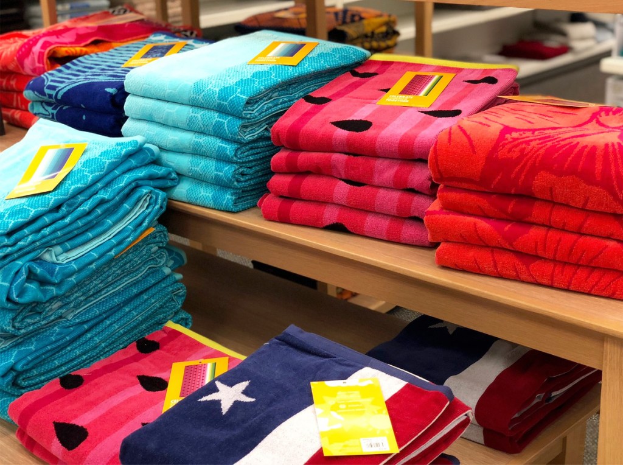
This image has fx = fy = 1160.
(1) If I drew a straight line from the blue patterned towel near (239, 77) to the yellow hang tag near (353, 417), how long would it be?
Solution: Approximately 1.9 feet
(2) Estimate the physical length of the yellow paper tag near (549, 100) from the picture.
Solution: Approximately 0.5 feet
(3) Compute the real length of the american flag towel near (289, 416).
Solution: Approximately 1.3 feet
(4) I'm wondering whether the yellow hang tag near (353, 417) is less wide than 0.4 feet. Write 1 for yes and 0 for no.
Solution: 1
(5) How long is the blue patterned towel near (239, 77), as best you can tell?
Solution: Approximately 1.2 feet
(6) The blue patterned towel near (239, 77) and the american flag towel near (289, 416): which of them is farther from the lens?
Solution: The blue patterned towel
